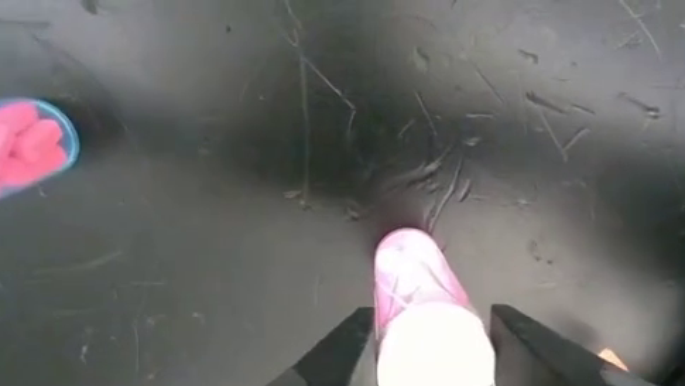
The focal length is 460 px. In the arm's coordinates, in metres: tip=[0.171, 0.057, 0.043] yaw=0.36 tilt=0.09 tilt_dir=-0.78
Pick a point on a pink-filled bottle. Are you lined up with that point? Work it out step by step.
Pink-filled bottle: pixel (437, 355)
Where the gripper would land: (443, 327)
Error right in the picture ≈ -0.003 m
Error up in the picture ≈ 0.006 m (measured in the arm's xy plane; from this camera angle, the point appears below the landing spot)
Picture right, in the arm's axes = (cos(yaw), sin(yaw)) = (cos(0.36), sin(0.36)) = (0.936, 0.352)
Picture up, in the arm's axes = (-sin(yaw), cos(yaw)) = (-0.352, 0.936)
Move = error right · picture right + error up · picture up = -0.003 · (0.936, 0.352) + 0.006 · (-0.352, 0.936) = (-0.005, 0.005) m
Target = tip + move = (0.171, 0.057) + (-0.005, 0.005) = (0.166, 0.062) m
Distance to move = √((-0.005)² + 0.005²) = 0.007 m
Lined up (within 0.02 m)? 0.007 < 0.02, so yes
